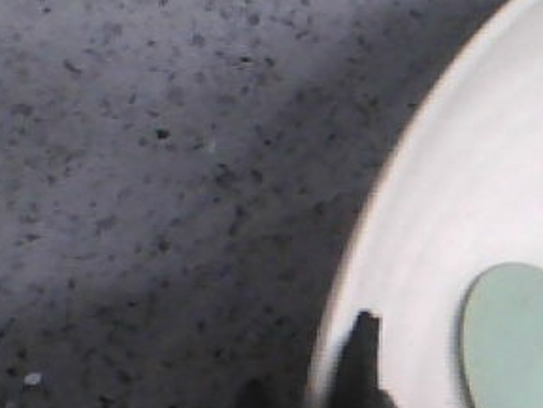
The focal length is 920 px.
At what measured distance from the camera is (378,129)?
0.239 meters

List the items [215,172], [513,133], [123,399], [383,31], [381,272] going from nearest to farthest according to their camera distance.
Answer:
1. [381,272]
2. [513,133]
3. [123,399]
4. [215,172]
5. [383,31]

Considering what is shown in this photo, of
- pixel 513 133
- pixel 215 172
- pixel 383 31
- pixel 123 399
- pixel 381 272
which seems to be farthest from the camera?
pixel 383 31

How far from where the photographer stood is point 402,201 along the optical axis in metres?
0.155

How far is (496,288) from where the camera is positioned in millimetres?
180

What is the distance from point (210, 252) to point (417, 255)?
65mm

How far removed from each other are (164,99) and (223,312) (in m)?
0.053

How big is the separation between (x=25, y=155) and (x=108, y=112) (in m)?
0.022

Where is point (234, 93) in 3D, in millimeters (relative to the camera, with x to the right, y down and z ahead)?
(-9, -27, 230)

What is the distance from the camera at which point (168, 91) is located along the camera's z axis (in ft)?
0.740

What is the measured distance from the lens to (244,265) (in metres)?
0.218

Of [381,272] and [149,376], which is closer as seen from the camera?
[381,272]

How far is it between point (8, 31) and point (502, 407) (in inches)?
5.43

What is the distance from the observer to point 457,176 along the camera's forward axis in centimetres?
17.2

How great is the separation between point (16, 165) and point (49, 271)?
0.025 meters

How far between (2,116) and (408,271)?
102mm

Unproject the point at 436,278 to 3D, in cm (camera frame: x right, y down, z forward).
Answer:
(3.1, 1.4, 17.1)

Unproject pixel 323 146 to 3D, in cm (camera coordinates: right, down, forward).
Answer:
(1.3, -1.4, 23.3)

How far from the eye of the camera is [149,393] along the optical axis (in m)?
0.203

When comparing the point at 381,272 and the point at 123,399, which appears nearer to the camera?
the point at 381,272

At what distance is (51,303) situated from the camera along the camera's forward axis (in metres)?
0.203

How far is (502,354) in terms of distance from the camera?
17.8 centimetres

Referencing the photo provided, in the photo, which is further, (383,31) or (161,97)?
(383,31)
